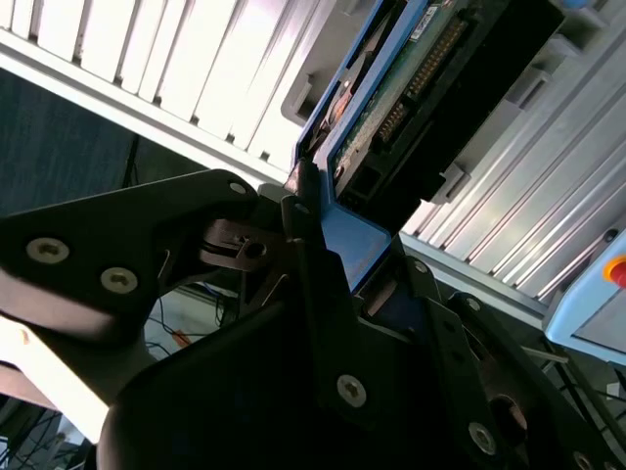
* **farther from lens, the spot at 26,49 or the spot at 366,238:** spot at 26,49
* **the spot at 256,364 distance from lens (meters):** 0.07
* **camera range to the spot at 449,160 (meters):** 0.12
